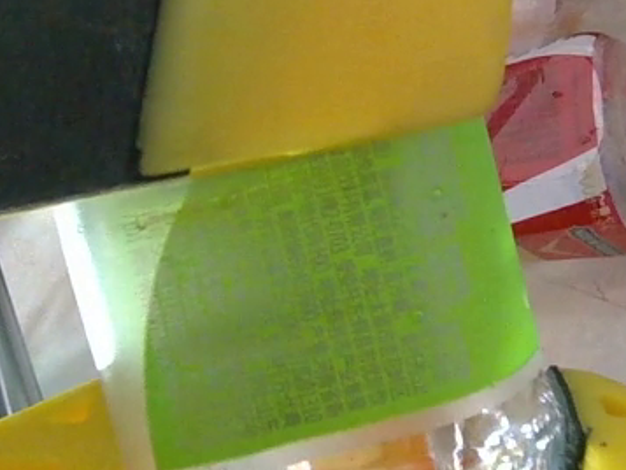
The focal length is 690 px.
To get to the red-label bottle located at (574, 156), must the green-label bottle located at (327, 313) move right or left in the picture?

Right.

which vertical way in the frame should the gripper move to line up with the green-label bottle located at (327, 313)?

Up.

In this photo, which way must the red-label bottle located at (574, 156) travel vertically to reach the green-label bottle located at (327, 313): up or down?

Down.

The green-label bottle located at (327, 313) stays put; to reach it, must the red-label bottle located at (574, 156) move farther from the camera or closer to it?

Closer.

